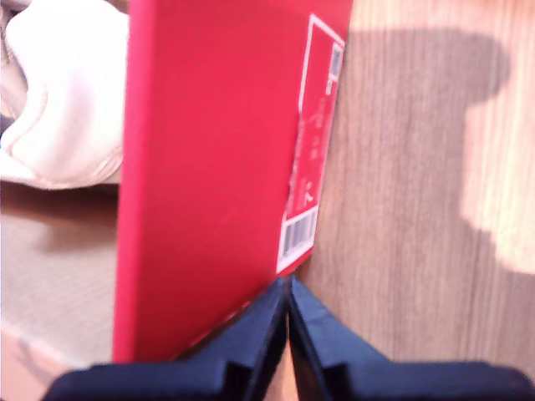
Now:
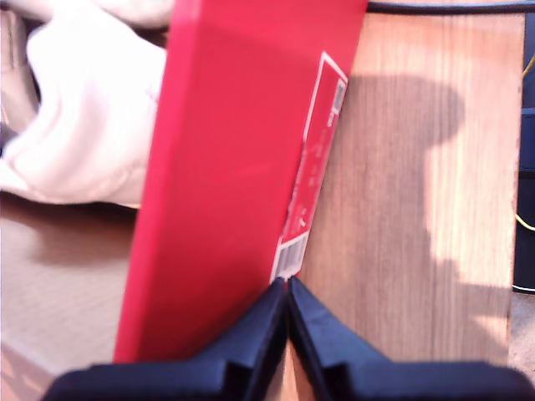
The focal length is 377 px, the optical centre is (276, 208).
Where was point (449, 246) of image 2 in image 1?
[498, 206]
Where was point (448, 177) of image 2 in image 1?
[502, 130]
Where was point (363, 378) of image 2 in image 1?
on the gripper
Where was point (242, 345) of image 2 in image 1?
on the gripper
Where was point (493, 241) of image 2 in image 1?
out of view
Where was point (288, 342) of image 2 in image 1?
on the gripper
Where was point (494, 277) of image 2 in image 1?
out of view
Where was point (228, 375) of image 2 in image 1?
on the gripper
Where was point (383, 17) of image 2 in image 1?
out of view
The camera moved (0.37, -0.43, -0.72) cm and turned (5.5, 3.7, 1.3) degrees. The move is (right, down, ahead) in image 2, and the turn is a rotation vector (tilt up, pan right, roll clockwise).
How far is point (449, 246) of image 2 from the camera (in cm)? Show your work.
In image 1: (498, 206)
Lens distortion: small
Corrected for the turn = (498, 206) rotated by (-5.5, -3.7, -1.3) degrees = (467, 237)
Parallax in x = 467 - 449 = 18 px
Pixels from centre = 467 - 276 = 191 px
Depth = (focal length · move right - pixels from centre · move ahead) / parallax = (377 · 0.37 - 191 · (-0.72)) / 18 = (139.49 - (-137.52)) / 18 = 277.01 / 18 = 15.4 cm
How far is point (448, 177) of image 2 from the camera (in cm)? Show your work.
In image 1: (502, 130)
Lens distortion: small
Corrected for the turn = (502, 130) rotated by (-5.5, -3.7, -1.3) degrees = (466, 165)
Parallax in x = 466 - 448 = 18 px
Pixels from centre = 466 - 276 = 190 px
Depth = (focal length · move right - pixels from centre · move ahead) / parallax = (377 · 0.37 - 190 · (-0.72)) / 18 = (139.49 - (-136.8)) / 18 = 276.29 / 18 = 15.3 cm
